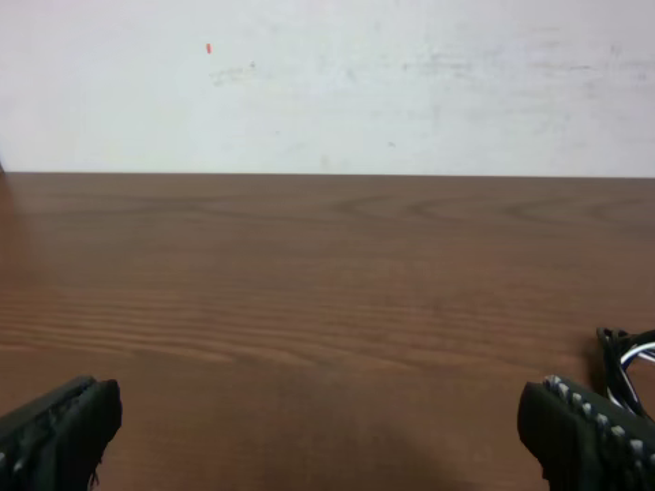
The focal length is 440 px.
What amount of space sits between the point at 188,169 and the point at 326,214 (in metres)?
0.237

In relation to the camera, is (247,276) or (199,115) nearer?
(247,276)

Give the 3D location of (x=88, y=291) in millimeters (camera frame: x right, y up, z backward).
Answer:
(-219, -42, -401)

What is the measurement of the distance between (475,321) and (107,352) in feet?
0.948

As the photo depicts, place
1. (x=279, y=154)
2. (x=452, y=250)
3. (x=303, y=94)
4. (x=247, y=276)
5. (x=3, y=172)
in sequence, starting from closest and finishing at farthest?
(x=247, y=276), (x=452, y=250), (x=303, y=94), (x=279, y=154), (x=3, y=172)

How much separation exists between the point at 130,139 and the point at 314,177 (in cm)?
26.2

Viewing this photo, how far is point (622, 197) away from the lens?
21.32 inches

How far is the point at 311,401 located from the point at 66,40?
0.546 m

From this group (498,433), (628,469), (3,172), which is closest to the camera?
(628,469)

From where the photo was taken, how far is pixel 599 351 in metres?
0.326

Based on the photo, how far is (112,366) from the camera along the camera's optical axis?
323 mm

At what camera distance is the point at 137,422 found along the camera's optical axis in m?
0.282

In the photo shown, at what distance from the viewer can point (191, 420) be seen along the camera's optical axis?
11.15 inches

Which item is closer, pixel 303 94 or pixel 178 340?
pixel 178 340

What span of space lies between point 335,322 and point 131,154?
43.1cm

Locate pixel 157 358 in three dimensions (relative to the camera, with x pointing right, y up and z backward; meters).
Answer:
(-0.127, -0.084, -0.329)

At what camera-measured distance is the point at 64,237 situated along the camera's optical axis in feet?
1.591

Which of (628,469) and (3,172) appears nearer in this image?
(628,469)

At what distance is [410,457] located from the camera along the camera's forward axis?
0.849ft

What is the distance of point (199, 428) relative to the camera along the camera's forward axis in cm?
27.7

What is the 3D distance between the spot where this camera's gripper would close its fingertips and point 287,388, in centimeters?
22.0

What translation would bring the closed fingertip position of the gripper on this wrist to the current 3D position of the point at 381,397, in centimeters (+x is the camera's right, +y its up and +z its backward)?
(3.8, -6.8, -20.1)

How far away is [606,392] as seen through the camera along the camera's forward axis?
0.282m

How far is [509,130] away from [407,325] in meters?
0.345

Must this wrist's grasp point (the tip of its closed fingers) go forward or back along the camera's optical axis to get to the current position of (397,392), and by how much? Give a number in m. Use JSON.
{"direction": "forward", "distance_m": 0.204}

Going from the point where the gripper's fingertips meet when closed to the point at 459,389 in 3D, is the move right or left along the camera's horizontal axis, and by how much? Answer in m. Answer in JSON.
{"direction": "right", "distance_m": 0.091}

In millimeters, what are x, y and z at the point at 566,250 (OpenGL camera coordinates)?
(239, -5, -443)
